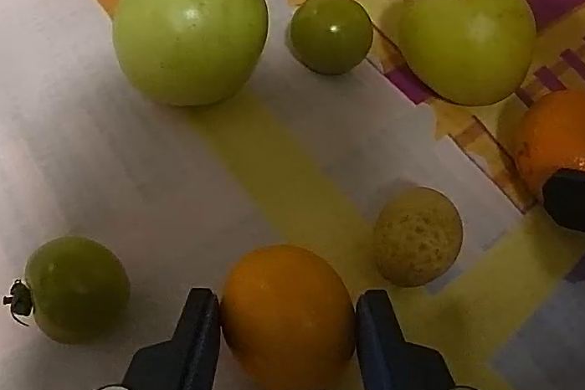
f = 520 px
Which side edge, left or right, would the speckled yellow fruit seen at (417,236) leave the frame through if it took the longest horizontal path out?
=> Left.
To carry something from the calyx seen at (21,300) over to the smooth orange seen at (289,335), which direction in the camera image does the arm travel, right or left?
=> Right.
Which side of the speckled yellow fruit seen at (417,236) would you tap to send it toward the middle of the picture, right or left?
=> Right.
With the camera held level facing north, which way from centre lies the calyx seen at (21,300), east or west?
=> West.
